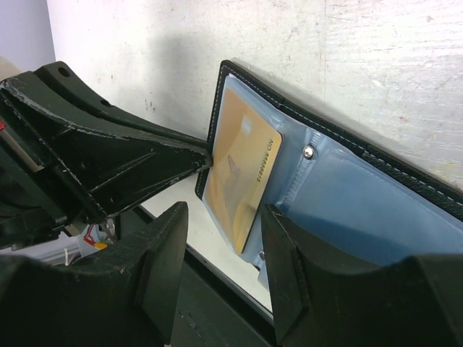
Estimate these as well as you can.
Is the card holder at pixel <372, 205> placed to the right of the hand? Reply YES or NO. YES
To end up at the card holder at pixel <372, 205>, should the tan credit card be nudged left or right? right
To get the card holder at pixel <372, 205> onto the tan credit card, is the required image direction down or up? up
